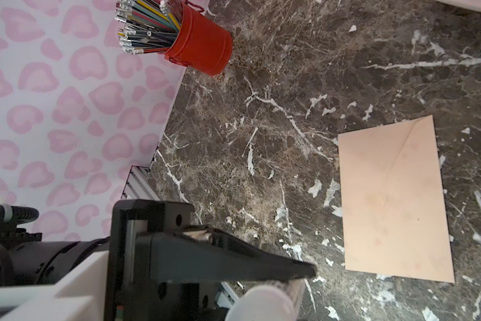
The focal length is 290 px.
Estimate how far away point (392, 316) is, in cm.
31.4
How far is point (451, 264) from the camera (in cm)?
28.4
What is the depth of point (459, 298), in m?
0.28
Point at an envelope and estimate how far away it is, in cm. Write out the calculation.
Location: (396, 202)
Opposite edges: (342, 211), (443, 198)
Size in the image = √((443 − 342)² + (211 − 198)²) = 102 px
Real size ≈ 11.1 cm
Distance = focal length × real size / size in the image = 290 × 11.1 / 102 = 31.6 cm
